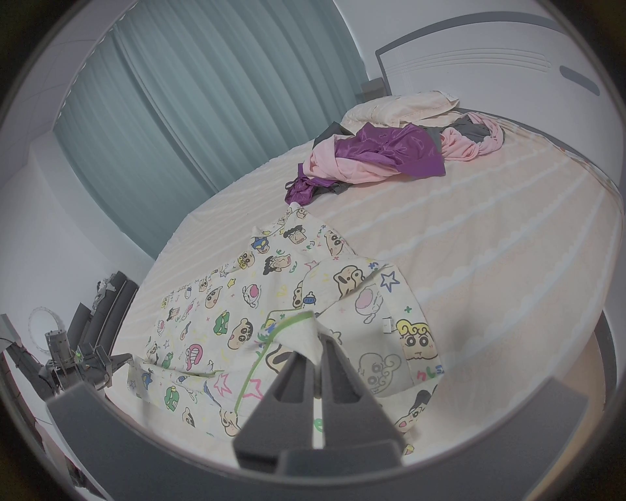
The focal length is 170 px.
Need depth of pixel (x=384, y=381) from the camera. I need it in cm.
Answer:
Maybe 12.7 cm.
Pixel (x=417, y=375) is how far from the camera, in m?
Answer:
Approximately 0.116 m.
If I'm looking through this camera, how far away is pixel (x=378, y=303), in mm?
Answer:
183 mm or so.
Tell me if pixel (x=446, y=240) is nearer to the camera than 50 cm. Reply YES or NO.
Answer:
YES
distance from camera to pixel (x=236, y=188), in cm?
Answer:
About 95.0 cm.
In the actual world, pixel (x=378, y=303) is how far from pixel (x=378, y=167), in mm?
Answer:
Somewhere around 276 mm.
